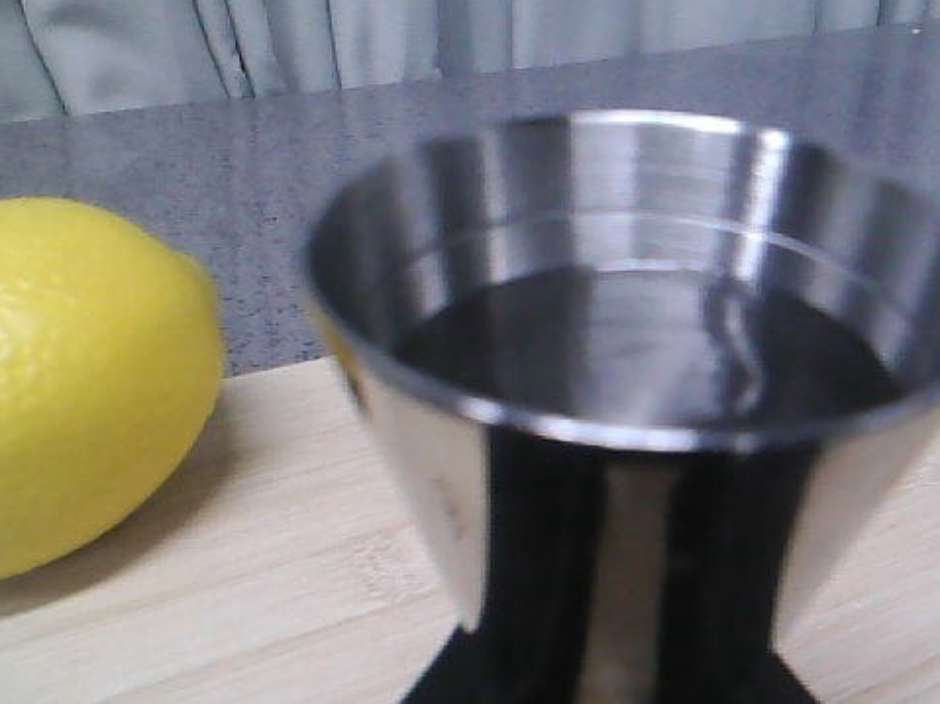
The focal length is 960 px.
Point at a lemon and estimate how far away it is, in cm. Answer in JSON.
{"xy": [79, 383], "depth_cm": 17.5}
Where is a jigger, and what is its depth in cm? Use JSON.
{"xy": [648, 393], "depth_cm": 9.3}
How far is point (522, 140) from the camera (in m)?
0.091
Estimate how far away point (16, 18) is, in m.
0.481
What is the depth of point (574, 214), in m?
0.095
